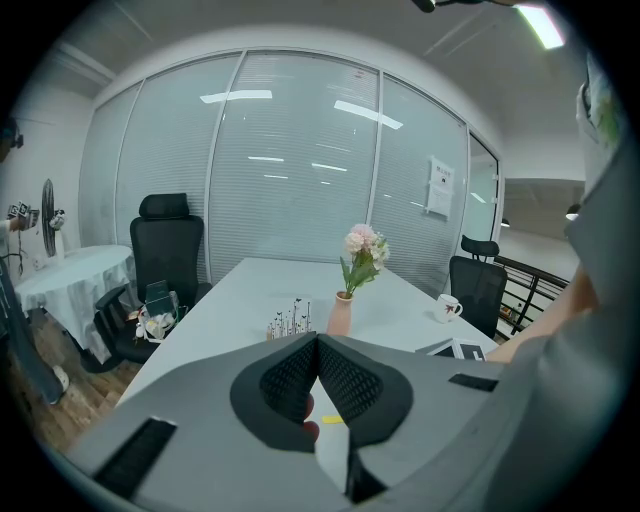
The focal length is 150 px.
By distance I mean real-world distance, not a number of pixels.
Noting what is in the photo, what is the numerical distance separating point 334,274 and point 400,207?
748mm

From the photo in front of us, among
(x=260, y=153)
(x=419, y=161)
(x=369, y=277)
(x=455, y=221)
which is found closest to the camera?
(x=369, y=277)

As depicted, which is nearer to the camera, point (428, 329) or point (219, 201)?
point (428, 329)

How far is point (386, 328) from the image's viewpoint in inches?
16.65

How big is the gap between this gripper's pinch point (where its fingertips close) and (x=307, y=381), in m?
0.044

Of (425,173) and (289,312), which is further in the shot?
(425,173)

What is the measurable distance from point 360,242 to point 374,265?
0.212ft

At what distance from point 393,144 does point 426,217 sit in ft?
2.139

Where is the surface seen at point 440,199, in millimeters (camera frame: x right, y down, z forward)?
(1066, -501, 1086)

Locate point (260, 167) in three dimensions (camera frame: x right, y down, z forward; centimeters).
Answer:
(-37.7, -55.9, 83.8)

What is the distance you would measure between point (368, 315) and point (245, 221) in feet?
2.915

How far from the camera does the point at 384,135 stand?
2.915ft

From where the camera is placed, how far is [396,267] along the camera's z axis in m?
1.182

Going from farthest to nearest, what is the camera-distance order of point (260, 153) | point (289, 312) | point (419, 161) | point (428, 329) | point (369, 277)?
point (419, 161) → point (260, 153) → point (428, 329) → point (369, 277) → point (289, 312)

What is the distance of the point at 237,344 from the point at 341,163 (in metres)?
1.075

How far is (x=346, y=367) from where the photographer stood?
6.5 cm

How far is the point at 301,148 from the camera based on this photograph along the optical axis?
84.3cm

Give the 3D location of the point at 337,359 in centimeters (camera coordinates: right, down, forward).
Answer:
(0.9, 5.7, 7.3)

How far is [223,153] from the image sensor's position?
2.529ft

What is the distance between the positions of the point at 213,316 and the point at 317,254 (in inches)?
29.56

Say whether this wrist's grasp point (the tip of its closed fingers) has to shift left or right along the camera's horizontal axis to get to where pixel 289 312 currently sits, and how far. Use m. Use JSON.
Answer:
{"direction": "left", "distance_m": 0.075}

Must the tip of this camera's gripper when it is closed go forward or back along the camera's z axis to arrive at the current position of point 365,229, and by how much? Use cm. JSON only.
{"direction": "forward", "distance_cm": 22.3}

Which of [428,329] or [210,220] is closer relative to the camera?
[428,329]

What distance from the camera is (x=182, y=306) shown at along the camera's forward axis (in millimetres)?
747

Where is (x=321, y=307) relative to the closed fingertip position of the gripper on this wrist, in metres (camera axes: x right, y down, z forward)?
(-0.004, 0.128, 0.403)

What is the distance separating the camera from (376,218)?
1.046m

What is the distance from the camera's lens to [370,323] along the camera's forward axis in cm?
44.4
